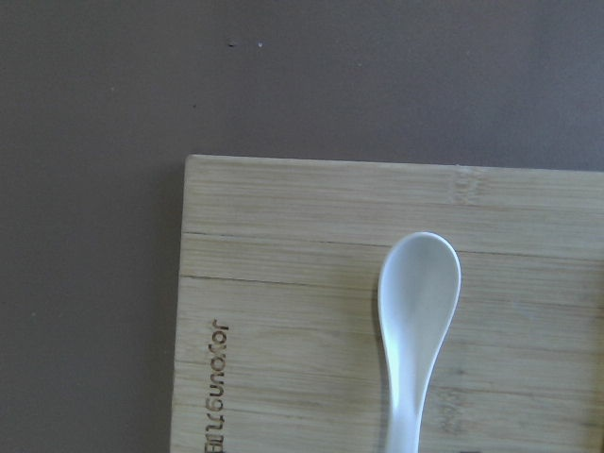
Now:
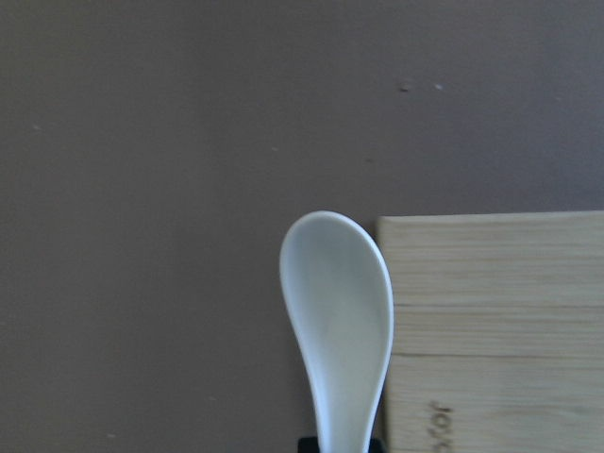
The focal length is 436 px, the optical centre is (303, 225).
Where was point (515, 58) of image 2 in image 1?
[325, 28]
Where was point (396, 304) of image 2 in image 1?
[193, 232]
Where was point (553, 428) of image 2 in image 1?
[311, 350]
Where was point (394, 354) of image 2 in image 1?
[185, 276]
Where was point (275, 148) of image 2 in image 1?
[112, 86]
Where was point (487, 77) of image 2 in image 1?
[300, 42]
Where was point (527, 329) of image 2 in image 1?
[298, 262]
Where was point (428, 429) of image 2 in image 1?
[208, 344]
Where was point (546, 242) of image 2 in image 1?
[322, 187]
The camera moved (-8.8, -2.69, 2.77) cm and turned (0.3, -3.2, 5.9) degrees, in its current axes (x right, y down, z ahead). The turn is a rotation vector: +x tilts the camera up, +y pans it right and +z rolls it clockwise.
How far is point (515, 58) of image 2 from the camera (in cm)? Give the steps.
Same point in image 1: (325, 28)
Lens distortion: small
With the camera's turn undone = (325, 28) rotated by (-0.3, 3.2, -5.9) degrees = (329, 28)
Shift in x = 329 - 515 = -186 px
Pixels from centre = 329 - 303 = 26 px
Depth = (focal length * move right - pixels from centre * move ahead) / shift = (436 * (-8.8) - 26 * 2.77) / (-186) = (-3836.8 - 72.02) / (-186) = -3908.82 / (-186) = 21.0 cm
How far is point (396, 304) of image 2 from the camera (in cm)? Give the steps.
Same point in image 1: (193, 232)
Lens distortion: small
With the camera's turn undone = (193, 232) rotated by (-0.3, 3.2, -5.9) degrees = (220, 244)
Shift in x = 220 - 396 = -176 px
Pixels from centre = 220 - 303 = -83 px
Depth = (focal length * move right - pixels from centre * move ahead) / shift = (436 * (-8.8) - (-83) * 2.77) / (-176) = (-3836.8 - (-229.91)) / (-176) = -3606.89 / (-176) = 20.5 cm
